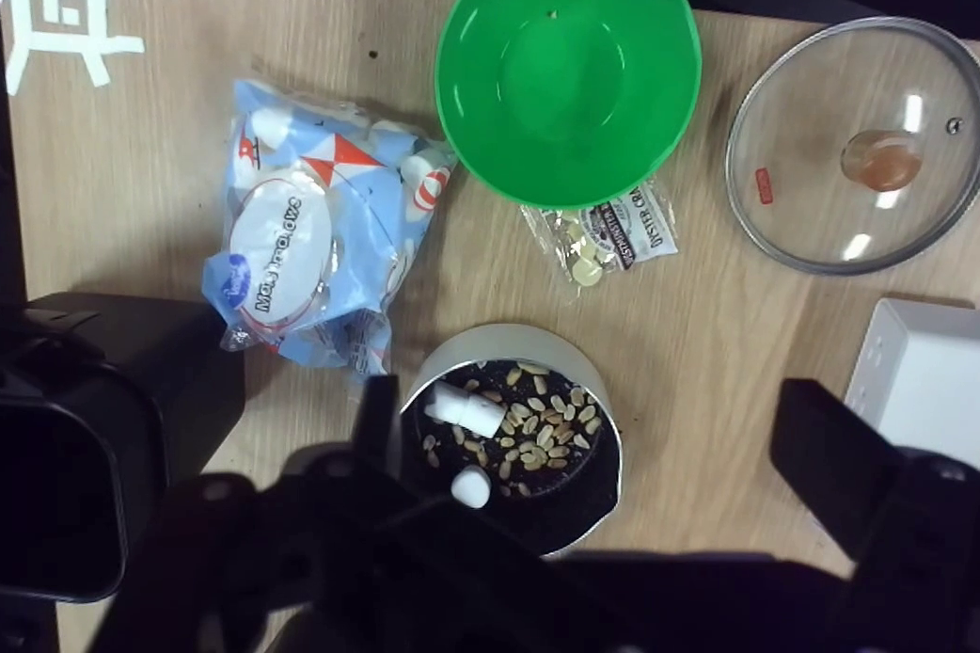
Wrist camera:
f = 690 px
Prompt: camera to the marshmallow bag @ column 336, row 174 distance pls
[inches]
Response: roughly 17.4 inches

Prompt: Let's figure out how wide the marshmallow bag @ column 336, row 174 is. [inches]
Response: roughly 5.2 inches

